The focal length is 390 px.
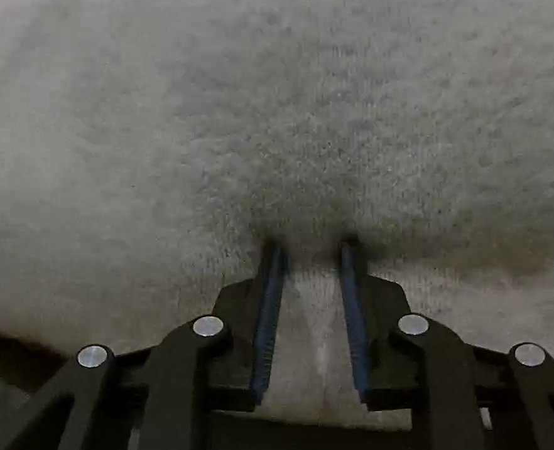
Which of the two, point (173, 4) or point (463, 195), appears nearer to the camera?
point (463, 195)

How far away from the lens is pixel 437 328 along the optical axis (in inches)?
3.09

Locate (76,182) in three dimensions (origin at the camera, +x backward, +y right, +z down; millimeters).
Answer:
(-147, -84, -14)

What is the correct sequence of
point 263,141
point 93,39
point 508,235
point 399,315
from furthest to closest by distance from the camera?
point 93,39 > point 263,141 > point 508,235 > point 399,315

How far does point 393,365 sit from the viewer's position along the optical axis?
7.5cm

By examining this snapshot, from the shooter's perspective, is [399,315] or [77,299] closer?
[399,315]

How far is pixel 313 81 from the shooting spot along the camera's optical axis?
13.8 centimetres

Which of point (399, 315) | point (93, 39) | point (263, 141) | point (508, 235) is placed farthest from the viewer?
point (93, 39)

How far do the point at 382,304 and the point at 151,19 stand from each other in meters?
0.159

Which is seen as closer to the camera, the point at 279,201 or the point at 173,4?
the point at 279,201

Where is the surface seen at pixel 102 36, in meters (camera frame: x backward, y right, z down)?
(-0.164, -0.090, -0.090)

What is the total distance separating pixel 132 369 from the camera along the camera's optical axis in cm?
7.8

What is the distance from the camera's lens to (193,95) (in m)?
0.146

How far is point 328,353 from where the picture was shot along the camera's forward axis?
117 mm

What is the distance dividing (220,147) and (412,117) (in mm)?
70

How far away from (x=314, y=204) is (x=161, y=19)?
11.6cm

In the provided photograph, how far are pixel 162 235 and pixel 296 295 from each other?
0.052 metres

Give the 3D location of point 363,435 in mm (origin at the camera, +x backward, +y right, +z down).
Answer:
(-120, 28, 75)

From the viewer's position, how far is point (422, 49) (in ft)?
0.433

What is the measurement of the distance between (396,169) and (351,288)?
0.047 m

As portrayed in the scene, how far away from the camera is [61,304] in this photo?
13.8cm

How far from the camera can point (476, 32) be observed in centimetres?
12.9

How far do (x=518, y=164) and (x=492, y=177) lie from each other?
0.038 feet
